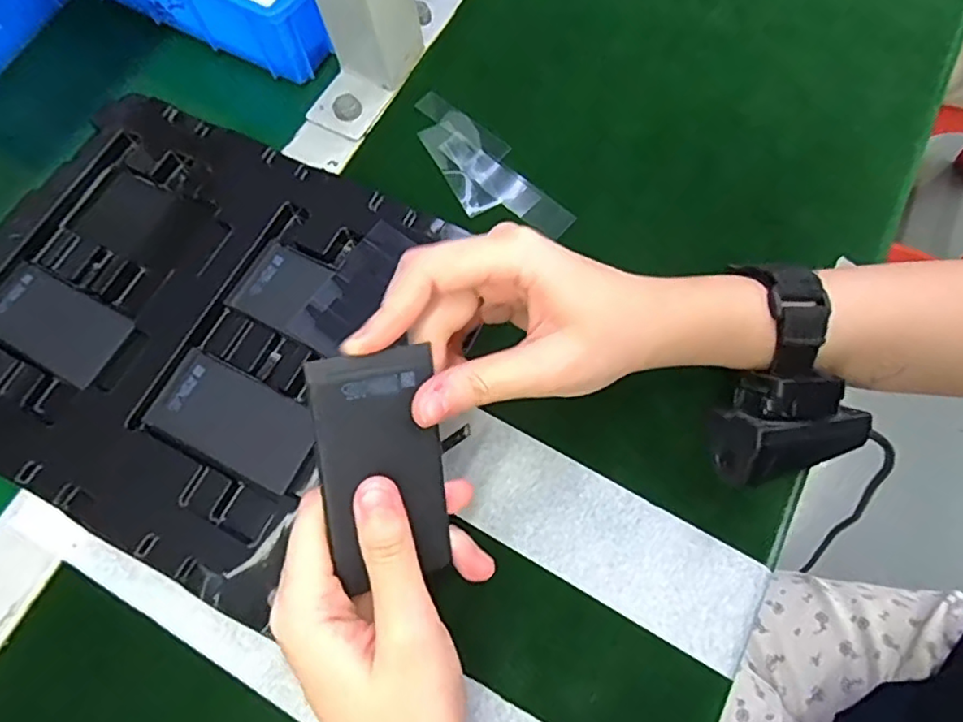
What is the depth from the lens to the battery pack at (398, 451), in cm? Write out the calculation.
Edge pixels: (334, 356), (367, 591)
Actual size across the line of sight ≈ 8.6 cm
Size in pixels = √((367 - 334)² + (591 - 356)²) = 237 px
Focal length ≈ 620 px
Depth = focal length × actual size / size in pixels = 620 × 8.6 / 237 = 22.5 cm
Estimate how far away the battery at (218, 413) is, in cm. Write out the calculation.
Edge pixels: (163, 387), (304, 462)
Actual size across the line of sight ≈ 8.1 cm
Size in pixels = √((304 - 163)² + (462 - 387)²) = 160 px
Depth = focal length × actual size / size in pixels = 620 × 8.1 / 160 = 31.4 cm
